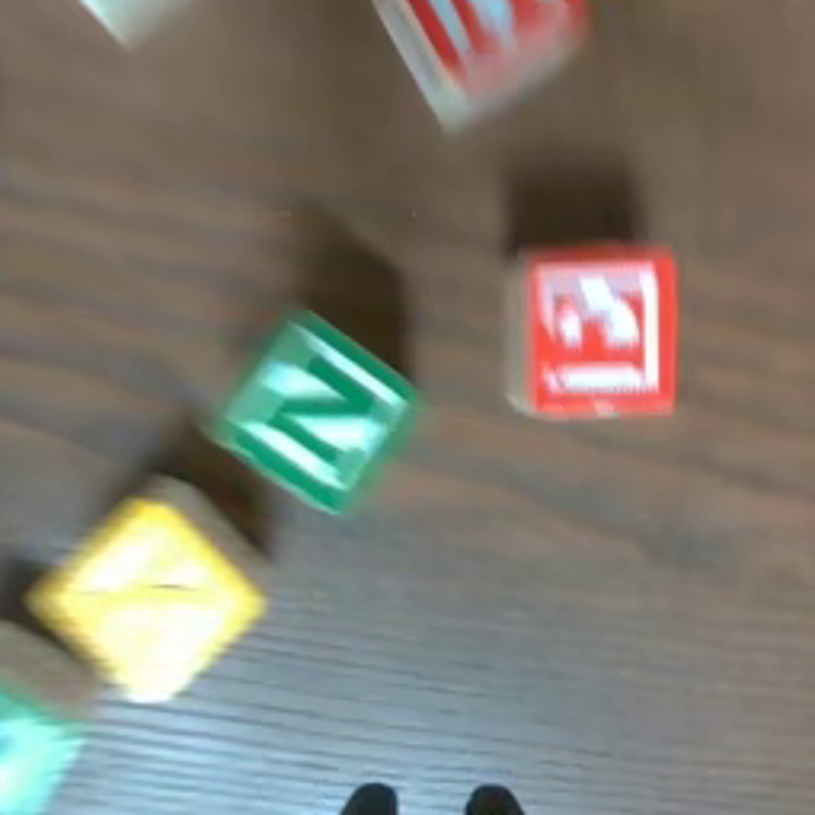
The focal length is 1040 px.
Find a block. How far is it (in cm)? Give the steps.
Pixel: (321, 413)
Edges: (251, 368), (385, 461)
Size in the image = √((385 - 251)² + (461 - 368)²) = 163 px
True size ≈ 3.1 cm
Depth = focal length · true size / size in the image = 1040 · 3.1 / 163 = 19.8 cm
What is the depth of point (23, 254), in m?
0.221
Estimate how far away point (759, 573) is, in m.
0.243
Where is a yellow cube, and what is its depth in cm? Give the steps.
Pixel: (148, 599)
Edges: (96, 532), (216, 657)
Size in the image = √((216 - 96)² + (657 - 532)²) = 173 px
True size ≈ 3.3 cm
Depth = focal length · true size / size in the image = 1040 · 3.3 / 173 = 19.8 cm
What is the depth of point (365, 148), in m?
0.224
